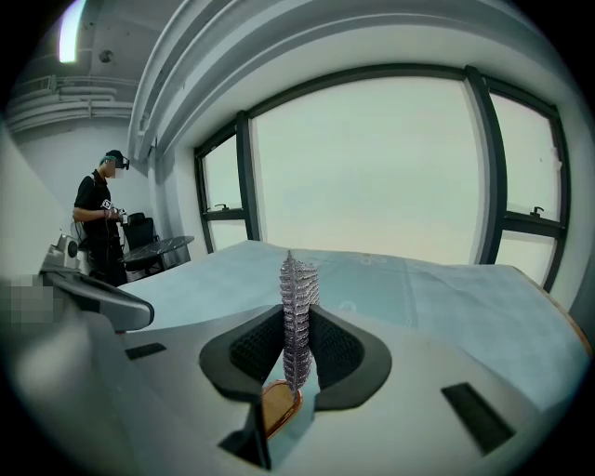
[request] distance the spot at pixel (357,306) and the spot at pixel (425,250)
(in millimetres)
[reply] They're about 742 millimetres apart.
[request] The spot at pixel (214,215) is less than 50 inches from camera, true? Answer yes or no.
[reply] No
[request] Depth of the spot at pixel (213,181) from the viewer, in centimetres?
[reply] Roughly 148.4 centimetres from the viewpoint.
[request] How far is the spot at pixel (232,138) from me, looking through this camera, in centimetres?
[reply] Depth: 113.3 centimetres.
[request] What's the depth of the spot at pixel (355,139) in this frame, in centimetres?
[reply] The depth is 70.1 centimetres.
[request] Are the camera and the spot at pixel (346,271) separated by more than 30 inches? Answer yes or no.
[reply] No
